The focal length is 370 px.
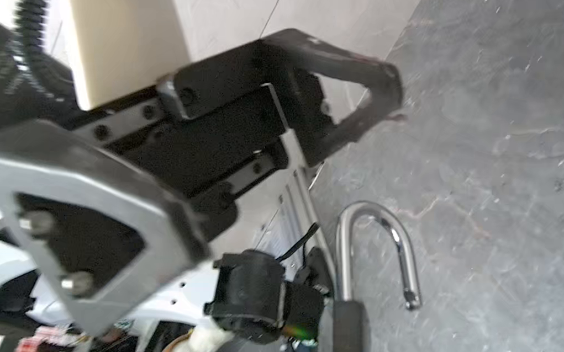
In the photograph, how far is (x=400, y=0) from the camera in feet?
2.036

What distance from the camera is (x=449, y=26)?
0.457m

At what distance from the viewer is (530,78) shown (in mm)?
315

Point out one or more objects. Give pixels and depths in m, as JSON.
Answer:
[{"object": "held padlock", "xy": [349, 349], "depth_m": 0.080}]

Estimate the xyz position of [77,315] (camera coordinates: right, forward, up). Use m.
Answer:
(-0.063, 0.132, -0.041)

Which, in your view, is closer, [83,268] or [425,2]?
[83,268]

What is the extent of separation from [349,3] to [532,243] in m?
0.486

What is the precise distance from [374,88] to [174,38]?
0.293 feet

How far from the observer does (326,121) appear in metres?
0.188

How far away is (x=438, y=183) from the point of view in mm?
381

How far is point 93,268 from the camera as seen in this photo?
133 mm

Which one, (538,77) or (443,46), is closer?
(538,77)

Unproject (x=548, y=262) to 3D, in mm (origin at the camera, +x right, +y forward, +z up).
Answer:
(201, 251, -62)

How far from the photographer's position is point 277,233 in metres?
0.727

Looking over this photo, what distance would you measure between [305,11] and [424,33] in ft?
0.688

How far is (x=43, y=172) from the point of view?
0.361 ft

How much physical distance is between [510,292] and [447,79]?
25.3 centimetres

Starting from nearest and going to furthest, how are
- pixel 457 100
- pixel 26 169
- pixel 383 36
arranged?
pixel 26 169, pixel 457 100, pixel 383 36
